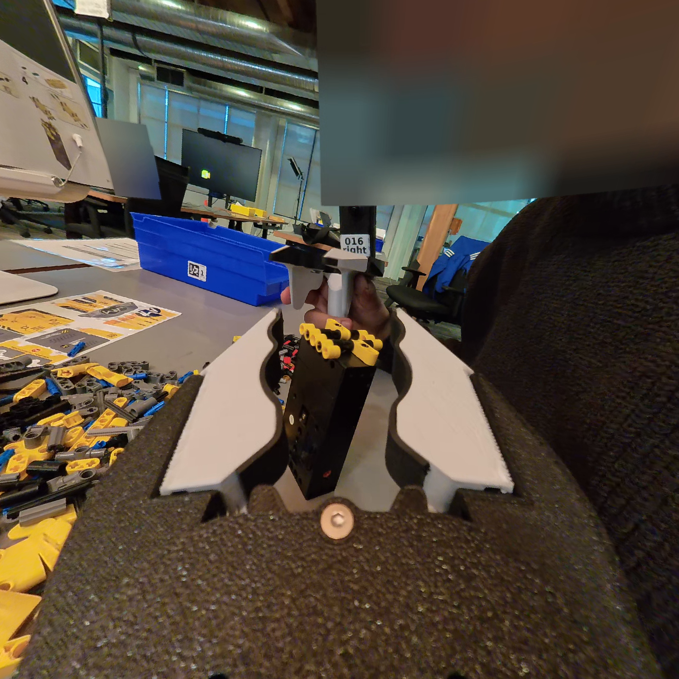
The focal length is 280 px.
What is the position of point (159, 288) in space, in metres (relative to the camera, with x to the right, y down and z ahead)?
(-0.316, -0.090, 0.500)

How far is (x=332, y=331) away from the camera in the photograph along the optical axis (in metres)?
0.18

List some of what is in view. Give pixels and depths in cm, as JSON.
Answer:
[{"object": "blue bin", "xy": [205, 257], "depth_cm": 52.2}, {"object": "black block", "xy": [327, 415], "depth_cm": 17.3}, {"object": "grey table", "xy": [205, 330], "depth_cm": 39.4}]

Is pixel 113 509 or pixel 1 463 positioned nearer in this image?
pixel 113 509

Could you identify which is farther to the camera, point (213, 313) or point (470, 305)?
point (213, 313)

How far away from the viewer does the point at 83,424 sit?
0.657ft

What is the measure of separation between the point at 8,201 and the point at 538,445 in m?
5.08

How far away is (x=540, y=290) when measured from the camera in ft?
0.79

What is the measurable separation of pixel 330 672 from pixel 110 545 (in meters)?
0.04

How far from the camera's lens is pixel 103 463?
6.53 inches

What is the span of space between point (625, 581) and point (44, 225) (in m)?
4.53

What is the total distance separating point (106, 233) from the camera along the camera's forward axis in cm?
188.1

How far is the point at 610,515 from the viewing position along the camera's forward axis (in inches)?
5.91

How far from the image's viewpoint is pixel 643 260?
0.17 metres

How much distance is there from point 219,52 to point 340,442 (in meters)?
6.44

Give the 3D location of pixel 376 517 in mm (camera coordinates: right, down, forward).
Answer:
(7, 33, 52)

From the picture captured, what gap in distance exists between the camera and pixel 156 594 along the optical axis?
0.04 m

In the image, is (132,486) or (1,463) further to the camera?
(1,463)
